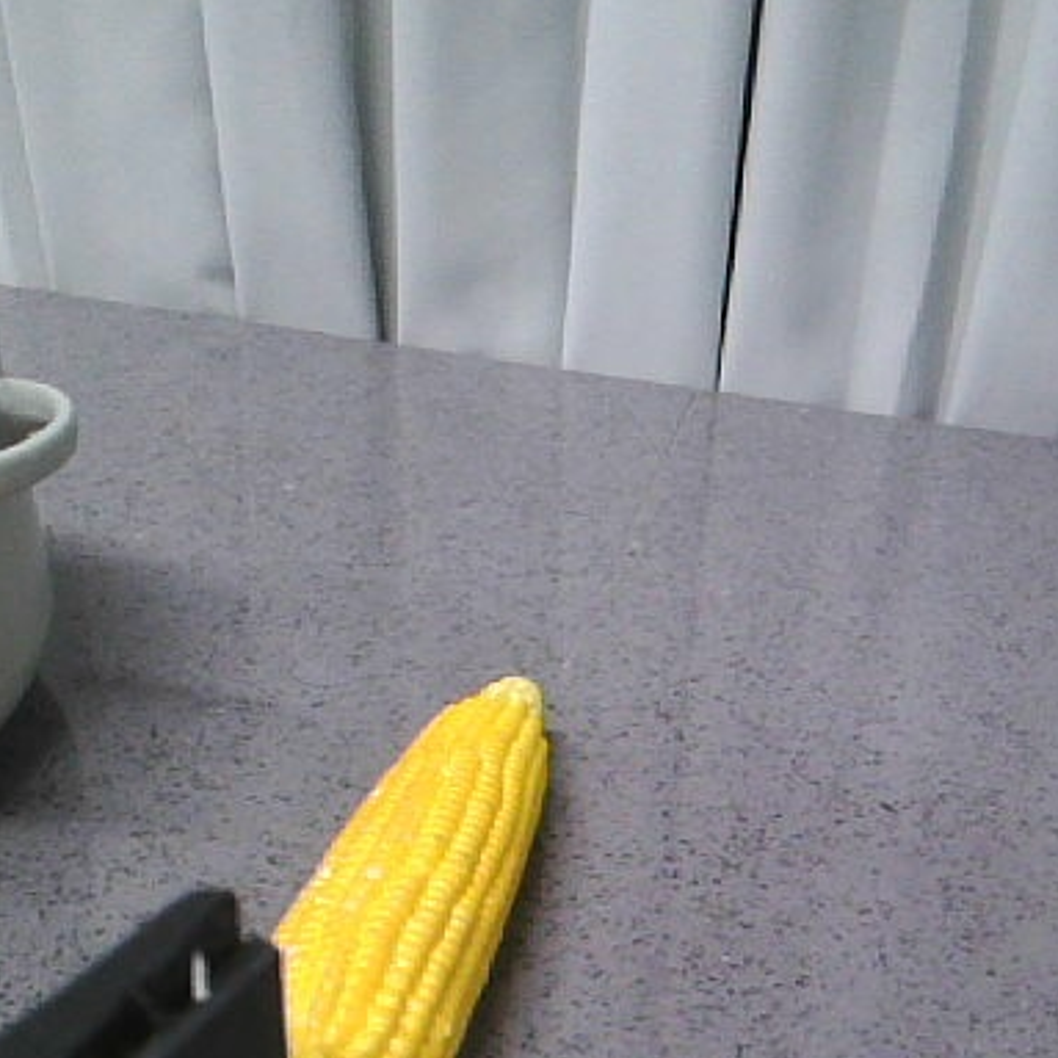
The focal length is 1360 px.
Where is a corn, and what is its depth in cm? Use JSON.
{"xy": [390, 932], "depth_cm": 31.8}
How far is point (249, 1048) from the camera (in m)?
0.109
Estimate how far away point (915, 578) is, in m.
0.592
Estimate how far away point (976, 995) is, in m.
0.379
